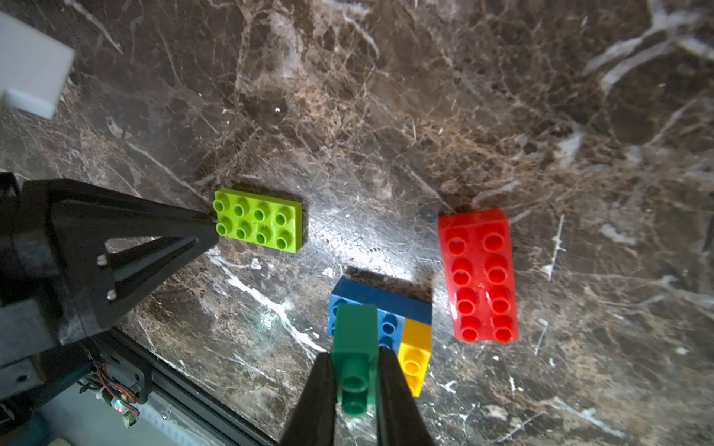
If objects in the photo were listed from top to bottom, which of the lime brick at (261, 220) or the yellow brick at (415, 349) would come earlier? the lime brick
Which of the yellow brick at (415, 349) or the lime brick at (261, 220) has the larger y coordinate if y increases upward in the image? the lime brick
Tapping the yellow brick at (415, 349) on its right side as the camera sees it: will that move the yellow brick at (415, 349) away from the lime brick at (261, 220)? no
If the box drawn around the yellow brick at (415, 349) is expanded until it covers the lime brick at (261, 220) too, which vertical edge of the box stays where it was, the left or right one? right
